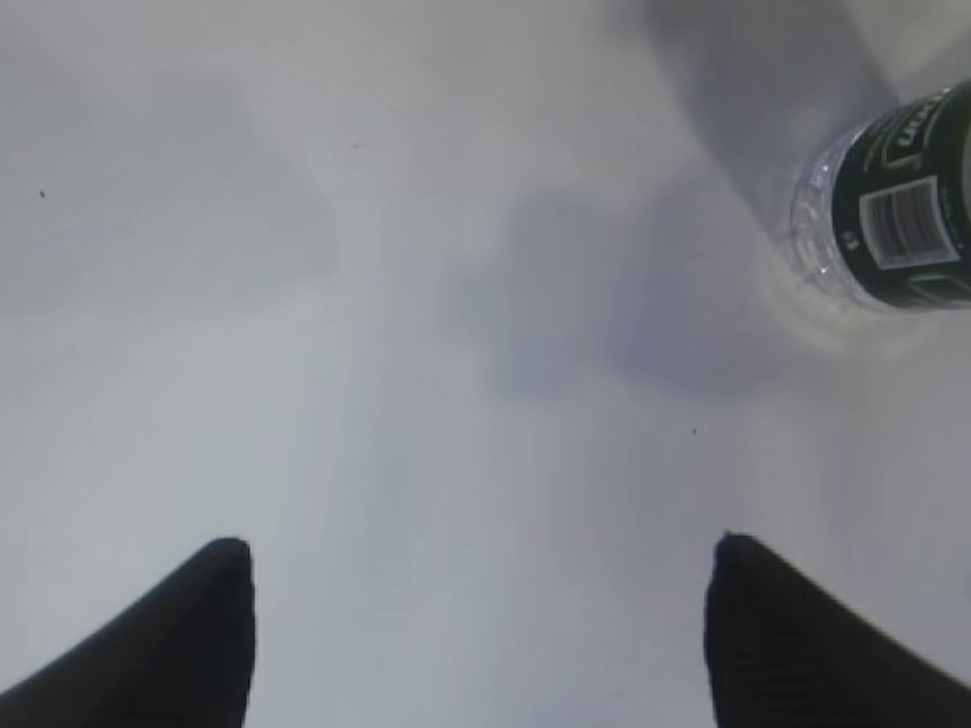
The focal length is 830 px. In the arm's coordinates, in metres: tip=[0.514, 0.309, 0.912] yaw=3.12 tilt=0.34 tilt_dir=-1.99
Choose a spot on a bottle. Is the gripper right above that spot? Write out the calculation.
Bottle: pixel (899, 220)
Spot straight below the gripper: (415, 459)
Gap right in the picture ≈ 0.118 m
Gap up in the picture ≈ 0.068 m
Picture right, in the arm's axes = (cos(yaw), sin(yaw)) = (cos(3.12), sin(3.12)) = (-1.000, 0.022)
Picture up, in the arm's axes = (-sin(yaw), cos(yaw)) = (-0.022, -1.000)
Move = gap right × picture right + gap up × picture up = 0.118 × (-1.000, 0.022) + 0.068 × (-0.022, -1.000) = (-0.119, -0.065) m
Goal = tip + move = (0.514, 0.309) + (-0.119, -0.065) = (0.395, 0.244) m
Distance to move = √((-0.119)² + (-0.065)²) = 0.136 m
Lined up (within 0.02 m)? 0.136 ≥ 0.02, so no
